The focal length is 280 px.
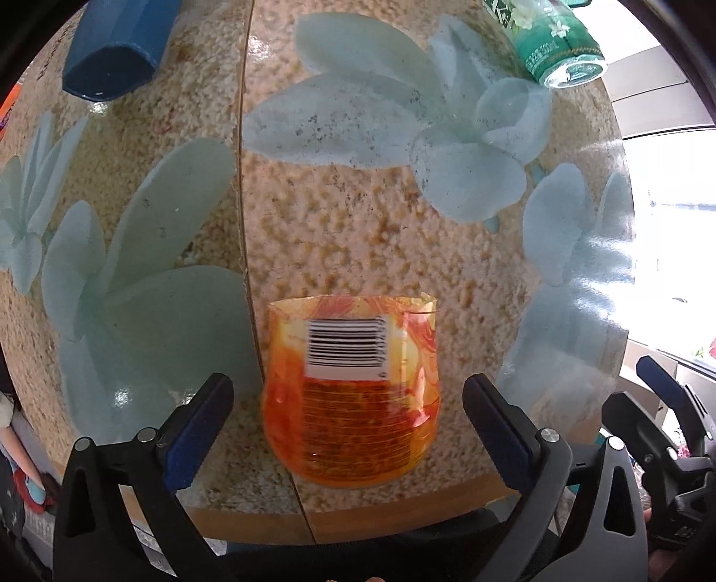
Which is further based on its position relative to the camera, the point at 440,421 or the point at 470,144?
the point at 440,421

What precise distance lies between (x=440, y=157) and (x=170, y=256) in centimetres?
14.3

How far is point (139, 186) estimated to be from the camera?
0.102m

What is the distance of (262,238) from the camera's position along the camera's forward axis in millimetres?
118

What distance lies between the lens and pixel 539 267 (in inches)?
5.50

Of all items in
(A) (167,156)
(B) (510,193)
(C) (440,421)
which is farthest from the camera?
(C) (440,421)

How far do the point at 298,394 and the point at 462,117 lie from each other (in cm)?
15.3

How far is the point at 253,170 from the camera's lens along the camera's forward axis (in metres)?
0.111

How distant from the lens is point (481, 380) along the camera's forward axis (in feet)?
0.329

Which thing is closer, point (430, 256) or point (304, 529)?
point (430, 256)

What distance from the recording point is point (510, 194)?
0.423 feet

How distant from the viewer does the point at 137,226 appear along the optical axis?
0.348 feet

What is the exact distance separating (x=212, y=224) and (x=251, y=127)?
50 mm

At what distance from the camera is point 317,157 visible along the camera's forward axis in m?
0.114

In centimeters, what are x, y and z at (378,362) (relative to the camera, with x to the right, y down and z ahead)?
(0.7, 1.7, 6.9)

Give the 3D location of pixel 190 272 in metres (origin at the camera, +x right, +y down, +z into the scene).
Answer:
(-0.078, -0.012, 0.115)

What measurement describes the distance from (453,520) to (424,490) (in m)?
0.074

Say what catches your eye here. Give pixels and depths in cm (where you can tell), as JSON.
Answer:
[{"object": "orange plastic cup", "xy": [351, 394], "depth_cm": 6.8}, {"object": "flower-patterned table", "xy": [339, 223], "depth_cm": 12.1}, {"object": "blue cup", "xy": [119, 49]}]
